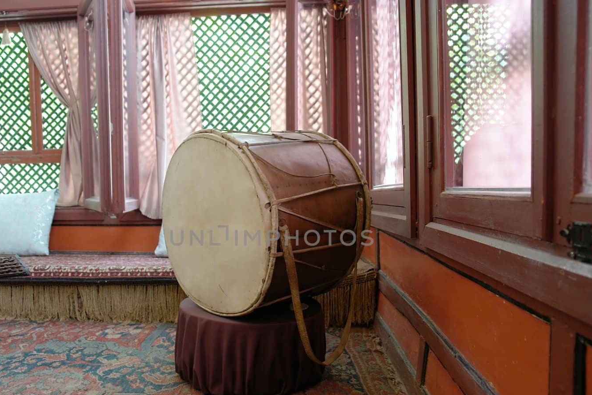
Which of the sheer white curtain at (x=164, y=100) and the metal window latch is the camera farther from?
The sheer white curtain is farther.

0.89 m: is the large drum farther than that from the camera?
yes

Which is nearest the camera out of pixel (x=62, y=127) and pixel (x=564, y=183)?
It's pixel (x=564, y=183).

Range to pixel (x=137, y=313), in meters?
Approximately 2.45 m.

